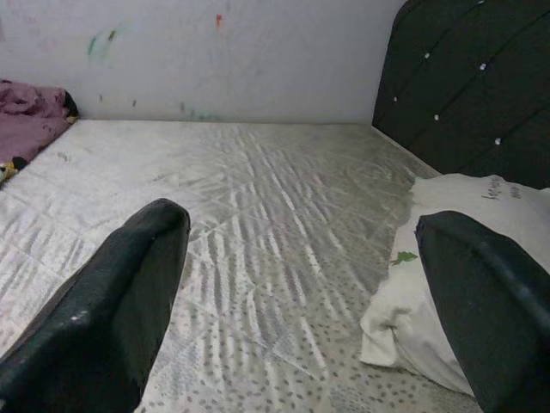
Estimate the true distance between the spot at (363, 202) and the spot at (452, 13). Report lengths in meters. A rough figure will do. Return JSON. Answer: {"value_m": 0.68}
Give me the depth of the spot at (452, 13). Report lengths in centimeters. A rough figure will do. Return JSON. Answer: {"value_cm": 108}
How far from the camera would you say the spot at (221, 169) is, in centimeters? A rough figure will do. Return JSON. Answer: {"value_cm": 104}
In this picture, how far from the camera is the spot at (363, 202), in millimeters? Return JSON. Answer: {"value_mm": 935}
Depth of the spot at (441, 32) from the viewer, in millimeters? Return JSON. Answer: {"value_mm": 1122}
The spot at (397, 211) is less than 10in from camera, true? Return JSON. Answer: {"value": false}
